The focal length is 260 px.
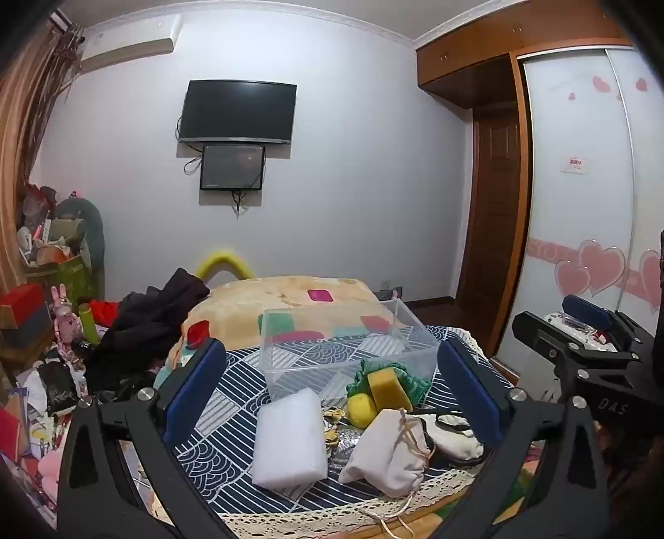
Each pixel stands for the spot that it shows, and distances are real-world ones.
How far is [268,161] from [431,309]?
1.922 metres

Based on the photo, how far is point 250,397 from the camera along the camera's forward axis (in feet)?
1.069

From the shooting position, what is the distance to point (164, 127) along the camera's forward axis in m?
1.184

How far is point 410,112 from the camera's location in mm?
1773

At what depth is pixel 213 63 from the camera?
115.7 cm

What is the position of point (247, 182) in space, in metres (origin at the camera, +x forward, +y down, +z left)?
(1.441, -0.522, 0.519)

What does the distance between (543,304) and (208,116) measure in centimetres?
220.5

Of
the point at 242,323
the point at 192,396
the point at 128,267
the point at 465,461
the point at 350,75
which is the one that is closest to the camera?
the point at 192,396

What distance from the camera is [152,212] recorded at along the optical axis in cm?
131.0

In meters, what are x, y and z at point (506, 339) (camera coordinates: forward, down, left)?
(1.243, 0.433, -1.049)

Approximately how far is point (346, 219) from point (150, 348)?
150.7 centimetres

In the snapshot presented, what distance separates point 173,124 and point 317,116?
0.976 metres

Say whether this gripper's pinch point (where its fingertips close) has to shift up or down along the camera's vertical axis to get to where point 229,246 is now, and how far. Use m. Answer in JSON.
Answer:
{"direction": "up", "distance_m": 0.177}

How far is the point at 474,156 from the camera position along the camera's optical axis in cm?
201.7

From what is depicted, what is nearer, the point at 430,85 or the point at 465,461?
the point at 465,461

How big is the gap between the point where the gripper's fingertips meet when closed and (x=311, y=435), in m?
0.164

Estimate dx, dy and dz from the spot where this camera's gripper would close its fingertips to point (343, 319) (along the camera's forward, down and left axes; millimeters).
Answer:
(342, 62, -21)

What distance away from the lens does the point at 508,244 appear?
177.1 cm

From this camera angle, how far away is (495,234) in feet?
6.220

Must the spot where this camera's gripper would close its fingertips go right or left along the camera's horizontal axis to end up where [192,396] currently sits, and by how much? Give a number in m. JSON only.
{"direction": "left", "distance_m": 0.052}

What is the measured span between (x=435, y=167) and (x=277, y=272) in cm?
160.3

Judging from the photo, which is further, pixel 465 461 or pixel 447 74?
pixel 447 74

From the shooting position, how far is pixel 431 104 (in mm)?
1822

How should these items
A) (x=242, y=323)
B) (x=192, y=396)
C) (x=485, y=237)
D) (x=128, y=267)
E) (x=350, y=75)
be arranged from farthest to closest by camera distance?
(x=485, y=237), (x=350, y=75), (x=128, y=267), (x=242, y=323), (x=192, y=396)

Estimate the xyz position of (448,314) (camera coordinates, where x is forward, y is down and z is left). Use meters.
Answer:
(2.198, 0.441, -1.085)

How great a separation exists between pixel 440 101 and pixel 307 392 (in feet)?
8.287
